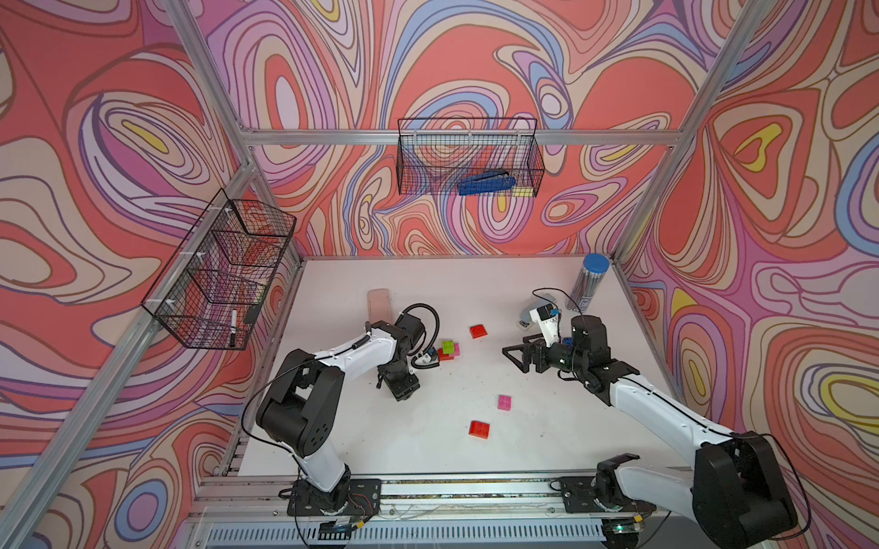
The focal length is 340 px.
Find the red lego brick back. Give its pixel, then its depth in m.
(477, 331), 1.004 m
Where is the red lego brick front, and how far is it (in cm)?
(481, 429), 83.1 cm
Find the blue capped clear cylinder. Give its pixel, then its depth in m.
(596, 265), 0.929 m
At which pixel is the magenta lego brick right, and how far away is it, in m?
(505, 402), 0.874 m
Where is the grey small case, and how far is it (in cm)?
(522, 325), 102.9 cm
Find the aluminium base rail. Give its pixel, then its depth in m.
(467, 510), 0.742 m
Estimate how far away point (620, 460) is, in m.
0.665
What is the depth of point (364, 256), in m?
1.262
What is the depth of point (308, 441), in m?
0.458
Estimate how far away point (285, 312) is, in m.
1.104
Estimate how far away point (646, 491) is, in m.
0.578
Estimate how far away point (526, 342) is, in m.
0.862
